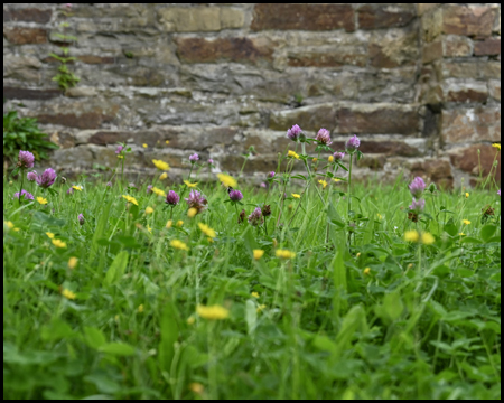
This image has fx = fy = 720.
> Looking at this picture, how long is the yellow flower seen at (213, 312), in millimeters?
24 millimeters
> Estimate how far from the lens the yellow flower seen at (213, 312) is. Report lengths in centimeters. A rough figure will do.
53 centimeters
